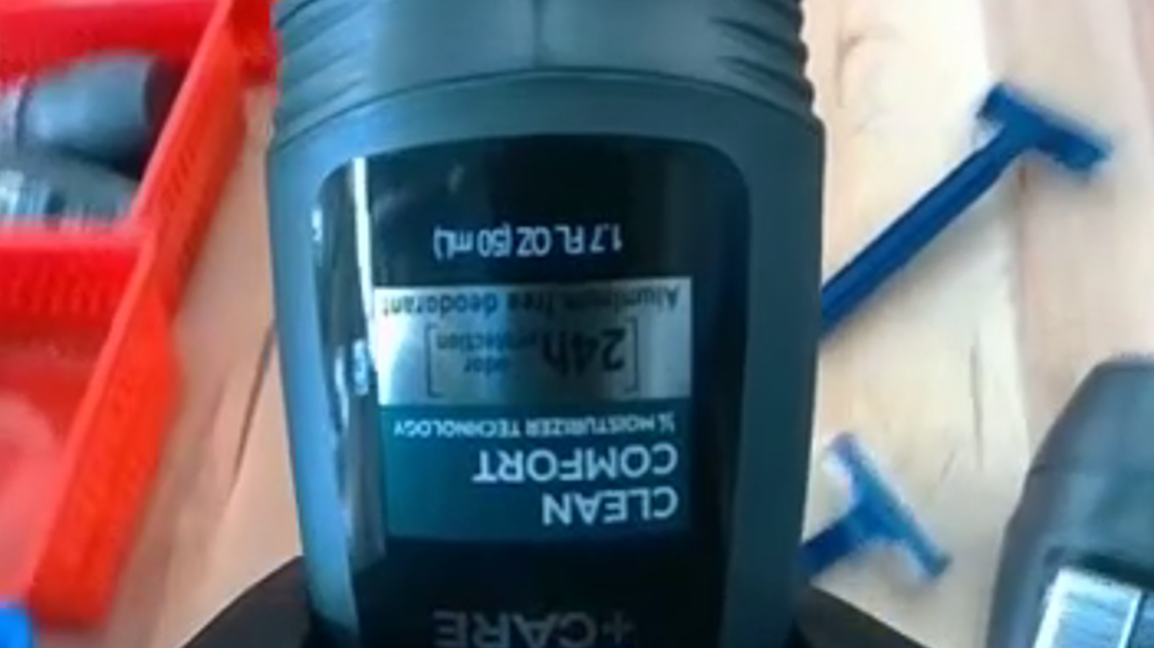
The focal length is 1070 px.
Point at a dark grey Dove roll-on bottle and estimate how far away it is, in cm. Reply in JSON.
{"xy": [547, 159], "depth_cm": 7.4}
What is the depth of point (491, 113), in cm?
7.4
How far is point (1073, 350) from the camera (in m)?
0.30
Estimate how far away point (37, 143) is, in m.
0.36
